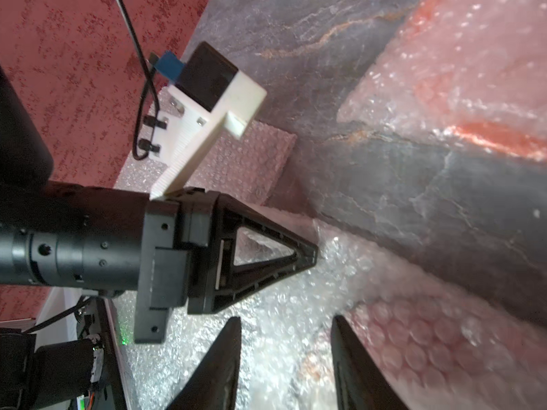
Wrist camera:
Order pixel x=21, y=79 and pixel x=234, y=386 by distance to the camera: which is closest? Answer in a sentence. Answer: Pixel x=234, y=386 is closest.
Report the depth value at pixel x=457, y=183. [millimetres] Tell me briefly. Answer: Looks like 132 mm.
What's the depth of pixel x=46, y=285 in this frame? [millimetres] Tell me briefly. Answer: Roughly 124 mm.
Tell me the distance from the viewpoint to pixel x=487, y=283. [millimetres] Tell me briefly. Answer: Roughly 115 mm from the viewpoint.
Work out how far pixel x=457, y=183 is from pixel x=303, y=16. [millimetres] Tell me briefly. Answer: Roughly 226 mm.
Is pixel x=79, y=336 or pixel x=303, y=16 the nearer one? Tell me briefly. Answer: Pixel x=303, y=16, I think.
